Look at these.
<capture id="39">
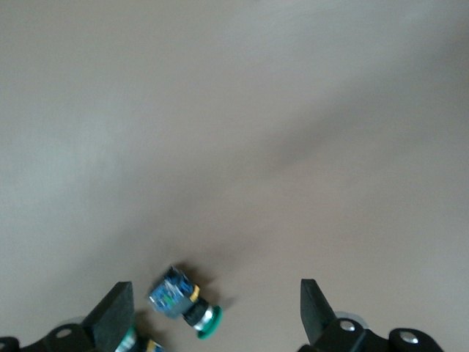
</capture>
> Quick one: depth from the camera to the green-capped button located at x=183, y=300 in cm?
Looks like 29.2 centimetres.
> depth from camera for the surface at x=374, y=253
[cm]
31.2 centimetres, roughly.
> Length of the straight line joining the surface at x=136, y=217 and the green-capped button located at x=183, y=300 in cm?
roughly 9.8 centimetres
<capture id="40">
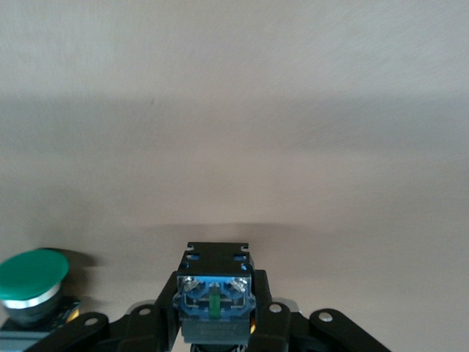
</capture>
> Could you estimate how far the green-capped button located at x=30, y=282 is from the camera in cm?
Roughly 16.4 centimetres from the viewpoint.
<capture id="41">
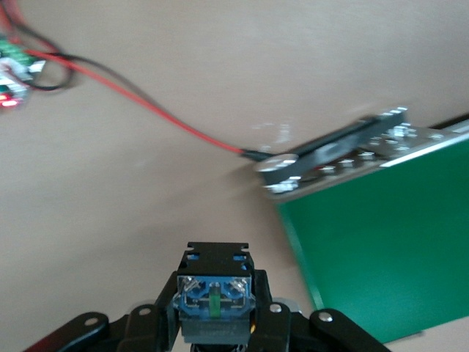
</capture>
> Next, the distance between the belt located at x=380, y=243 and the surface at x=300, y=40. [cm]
They're about 17.3 centimetres apart.
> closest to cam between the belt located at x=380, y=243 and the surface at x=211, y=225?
Looks like the belt located at x=380, y=243.
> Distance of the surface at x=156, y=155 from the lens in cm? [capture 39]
Looks like 27.2 centimetres.
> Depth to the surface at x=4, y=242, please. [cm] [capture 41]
Depth: 27.7 centimetres.
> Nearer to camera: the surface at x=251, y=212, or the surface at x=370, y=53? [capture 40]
The surface at x=370, y=53 sits closer.
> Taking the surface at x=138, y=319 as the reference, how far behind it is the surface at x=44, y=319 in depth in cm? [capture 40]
Looks like 6.6 centimetres.
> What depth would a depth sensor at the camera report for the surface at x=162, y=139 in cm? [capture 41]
It's 25.4 centimetres away.
